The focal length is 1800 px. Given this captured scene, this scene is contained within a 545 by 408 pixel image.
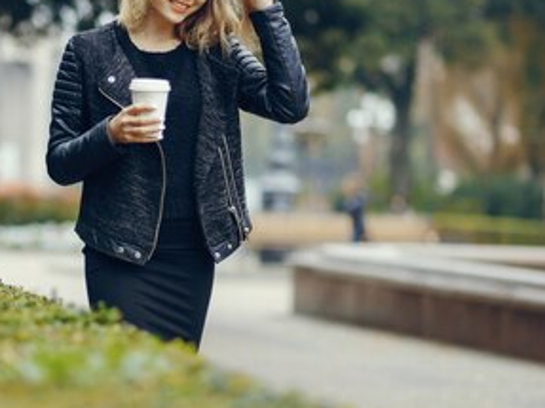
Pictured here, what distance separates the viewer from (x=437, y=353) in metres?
15.8

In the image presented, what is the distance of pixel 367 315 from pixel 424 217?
28543 mm

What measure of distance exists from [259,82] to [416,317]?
39.8ft

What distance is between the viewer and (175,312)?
5242mm

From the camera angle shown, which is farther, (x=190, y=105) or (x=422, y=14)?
(x=422, y=14)

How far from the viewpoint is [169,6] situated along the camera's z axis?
207 inches

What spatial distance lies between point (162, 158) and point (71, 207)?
4148cm

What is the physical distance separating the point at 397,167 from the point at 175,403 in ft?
167

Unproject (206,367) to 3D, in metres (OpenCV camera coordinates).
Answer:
(-0.13, 0.31, 3.44)

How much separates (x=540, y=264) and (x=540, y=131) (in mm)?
33354

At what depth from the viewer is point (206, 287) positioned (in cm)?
528

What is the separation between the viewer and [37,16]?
1971cm

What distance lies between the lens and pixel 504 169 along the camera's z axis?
179 ft

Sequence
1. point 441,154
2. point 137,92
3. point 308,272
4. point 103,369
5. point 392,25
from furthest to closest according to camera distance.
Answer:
1. point 441,154
2. point 392,25
3. point 308,272
4. point 137,92
5. point 103,369

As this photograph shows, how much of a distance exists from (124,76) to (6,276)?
21636 mm

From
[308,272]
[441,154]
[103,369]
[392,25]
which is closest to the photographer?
[103,369]

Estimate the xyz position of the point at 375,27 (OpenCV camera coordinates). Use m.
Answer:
(2.53, -4.37, 44.85)

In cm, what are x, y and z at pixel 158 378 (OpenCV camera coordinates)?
(-20, 31, 319)

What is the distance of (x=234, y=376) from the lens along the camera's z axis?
10.7ft

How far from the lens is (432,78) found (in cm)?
5538

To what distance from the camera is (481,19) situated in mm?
50739

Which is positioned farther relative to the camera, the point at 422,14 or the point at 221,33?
the point at 422,14

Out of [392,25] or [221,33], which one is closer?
[221,33]
